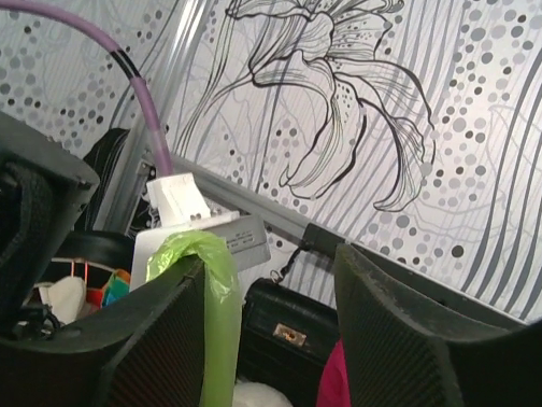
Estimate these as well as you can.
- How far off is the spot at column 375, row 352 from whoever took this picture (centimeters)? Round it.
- The depth is 9 centimeters.
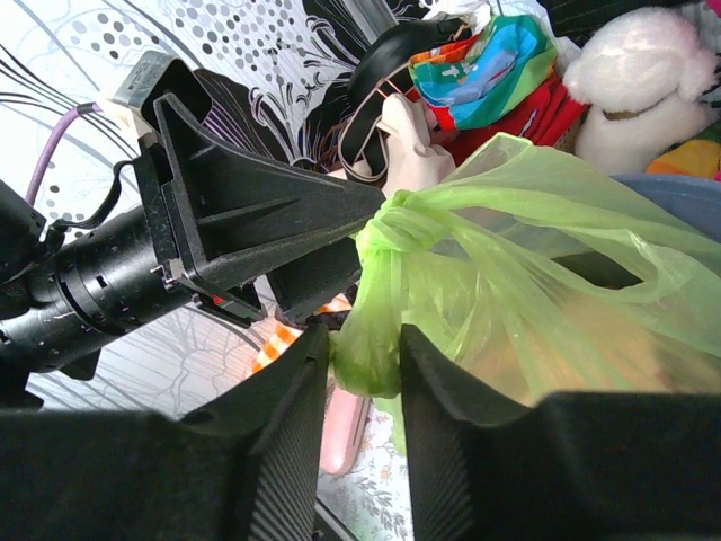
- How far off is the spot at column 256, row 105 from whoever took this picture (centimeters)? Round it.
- The depth is 71 centimeters.
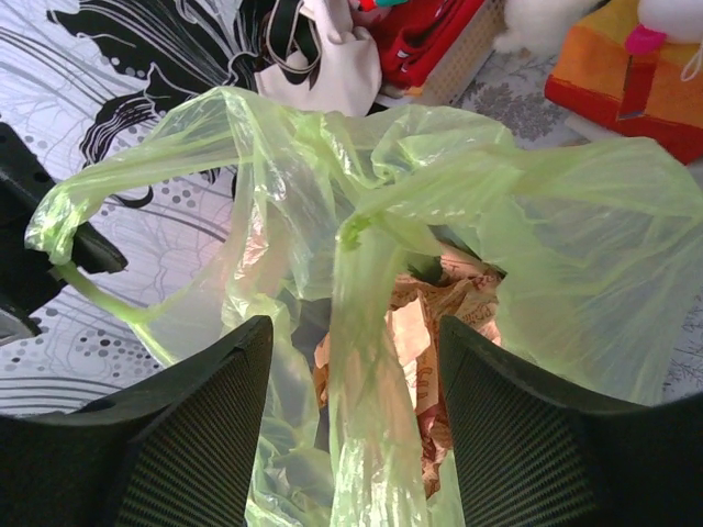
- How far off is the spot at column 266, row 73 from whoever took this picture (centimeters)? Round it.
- The depth is 75 centimeters.
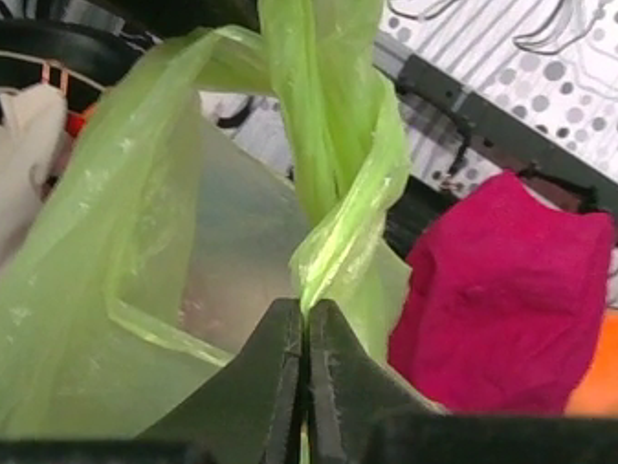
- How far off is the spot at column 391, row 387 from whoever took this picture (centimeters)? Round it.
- The depth is 10 centimeters.
